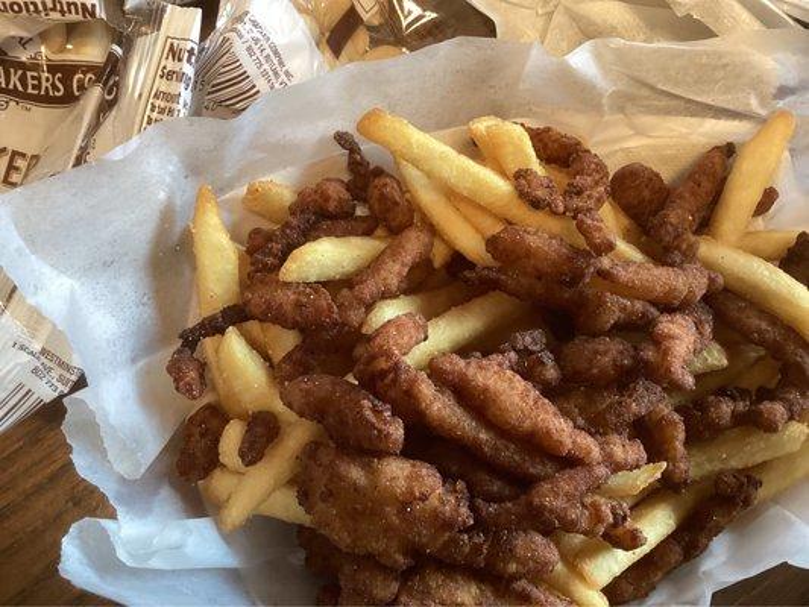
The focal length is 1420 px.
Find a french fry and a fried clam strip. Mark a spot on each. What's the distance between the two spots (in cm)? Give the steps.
French fry: pixel (469, 178), depth ≈ 39.2 cm
Fried clam strip: pixel (439, 402), depth ≈ 35.9 cm
Offset across the image ≈ 6.0 cm
Depth offset = 39.2 - 35.9 = 3.3 cm
Distance = √(offset across the image² + depth offset²) = √(6.0² + 3.3²) = 6.8 cm
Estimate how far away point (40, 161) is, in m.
0.467
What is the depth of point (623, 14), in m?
0.470
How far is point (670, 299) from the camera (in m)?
0.385
